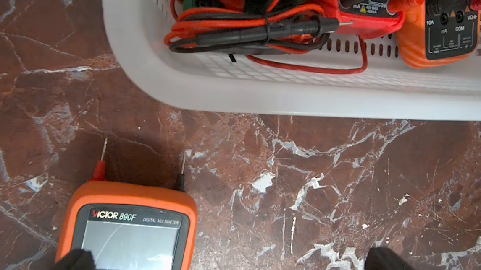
Best lateral move for the gripper to clear the orange meter seen at <134, 224>: right.
The gripper lines up with the orange case seen at <97, 193> by moving to the left.
